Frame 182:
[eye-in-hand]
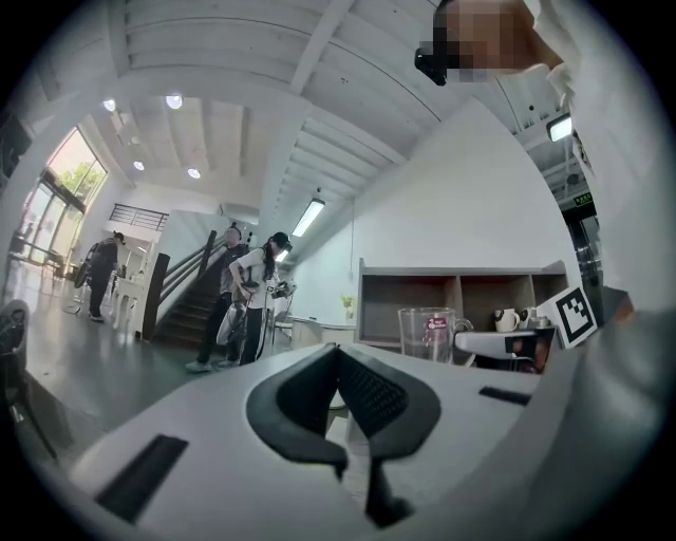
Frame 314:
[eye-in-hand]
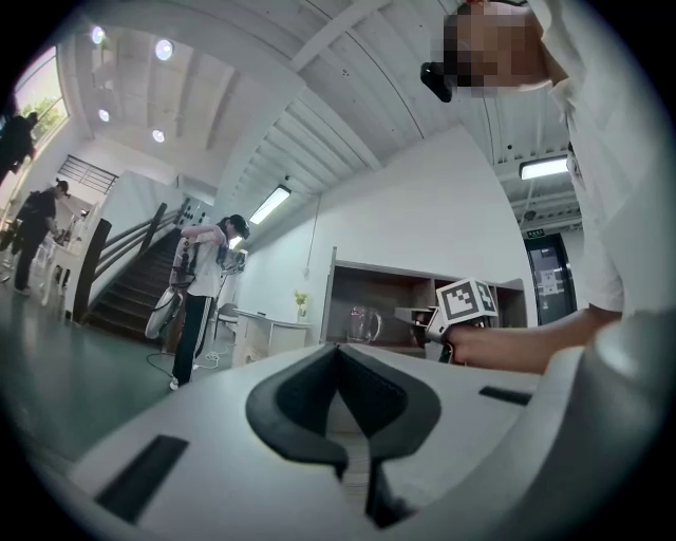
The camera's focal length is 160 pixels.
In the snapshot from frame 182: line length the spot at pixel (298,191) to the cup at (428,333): 2.63 m
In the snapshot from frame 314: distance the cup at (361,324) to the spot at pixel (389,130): 1.82 m
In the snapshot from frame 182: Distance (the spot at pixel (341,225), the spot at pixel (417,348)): 2.57 m
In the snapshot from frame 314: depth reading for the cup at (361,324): 0.52 m
